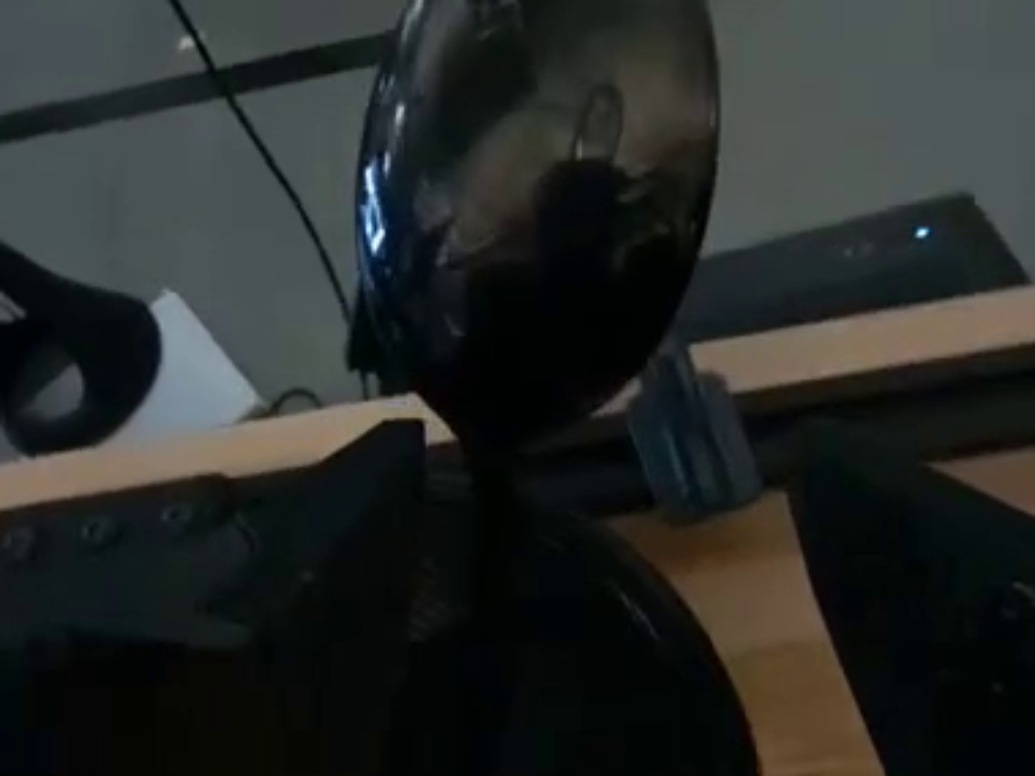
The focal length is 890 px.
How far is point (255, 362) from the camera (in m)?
1.243
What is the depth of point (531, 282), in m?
0.100
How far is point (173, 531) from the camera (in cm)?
21.9
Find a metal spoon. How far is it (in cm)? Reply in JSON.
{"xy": [539, 168], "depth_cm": 9.9}
